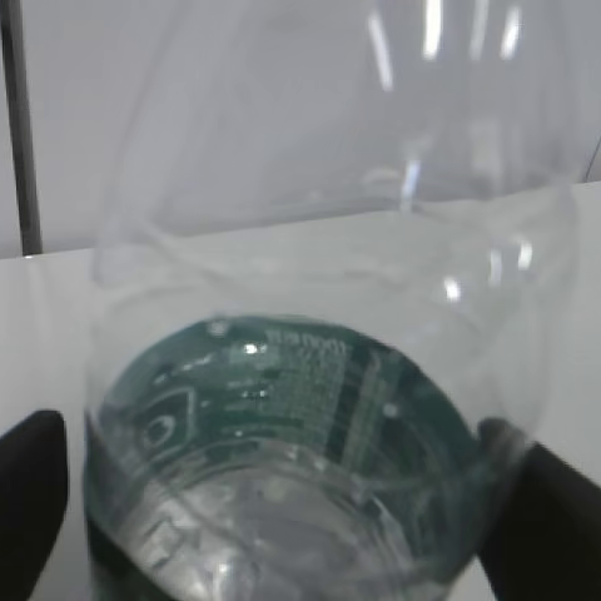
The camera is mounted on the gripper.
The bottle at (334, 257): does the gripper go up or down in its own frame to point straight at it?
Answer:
It's down.
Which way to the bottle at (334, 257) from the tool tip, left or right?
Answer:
I'd say right.
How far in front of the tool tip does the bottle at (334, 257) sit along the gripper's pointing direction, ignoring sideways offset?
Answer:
It's 215mm.
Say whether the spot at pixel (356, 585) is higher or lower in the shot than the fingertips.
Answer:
In the shot, the spot at pixel (356, 585) appears lower than the fingertips.
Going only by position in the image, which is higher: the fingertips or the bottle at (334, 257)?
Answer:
In the image, the bottle at (334, 257) appears higher than the fingertips.
